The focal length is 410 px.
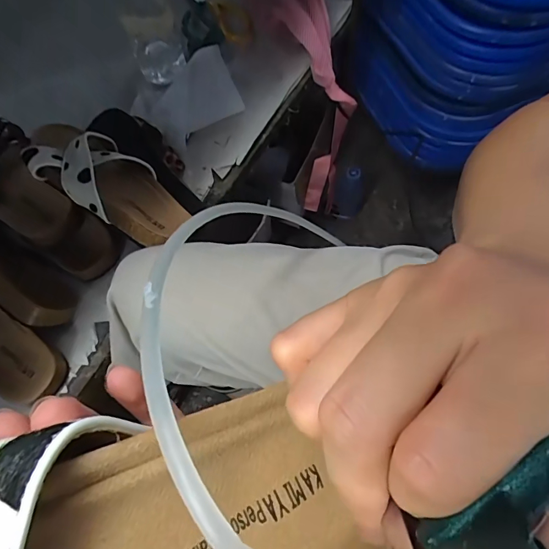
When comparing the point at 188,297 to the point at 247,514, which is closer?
the point at 247,514

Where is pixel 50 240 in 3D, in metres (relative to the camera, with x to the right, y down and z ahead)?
(-0.257, -0.040, 0.469)

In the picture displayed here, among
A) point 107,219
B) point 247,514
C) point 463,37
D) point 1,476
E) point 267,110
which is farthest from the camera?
point 463,37

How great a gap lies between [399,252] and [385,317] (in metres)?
0.331

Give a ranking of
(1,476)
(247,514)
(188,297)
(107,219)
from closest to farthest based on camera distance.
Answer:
(1,476), (247,514), (188,297), (107,219)

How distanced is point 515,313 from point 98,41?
0.644m

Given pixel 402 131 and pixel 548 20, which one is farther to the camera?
pixel 402 131

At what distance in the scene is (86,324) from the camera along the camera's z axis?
1.580ft

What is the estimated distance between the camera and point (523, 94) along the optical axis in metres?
0.708

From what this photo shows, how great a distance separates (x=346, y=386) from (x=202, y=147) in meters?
0.519

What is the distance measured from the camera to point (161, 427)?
4.42 inches

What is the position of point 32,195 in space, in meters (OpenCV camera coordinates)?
(-0.285, -0.094, 0.481)

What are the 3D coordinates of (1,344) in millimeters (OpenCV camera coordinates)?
(-309, 79, 462)

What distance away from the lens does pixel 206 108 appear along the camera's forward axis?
1.914 ft

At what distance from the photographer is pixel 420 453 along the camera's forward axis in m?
0.087

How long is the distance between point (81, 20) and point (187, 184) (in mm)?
258

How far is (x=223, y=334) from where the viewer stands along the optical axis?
0.357 meters

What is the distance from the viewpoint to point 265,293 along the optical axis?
0.359 metres

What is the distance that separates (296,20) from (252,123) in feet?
0.502

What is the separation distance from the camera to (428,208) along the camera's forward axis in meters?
1.014

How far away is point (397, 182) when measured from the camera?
1.058 meters

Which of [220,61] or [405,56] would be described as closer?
[220,61]

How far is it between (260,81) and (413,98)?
1.131 ft
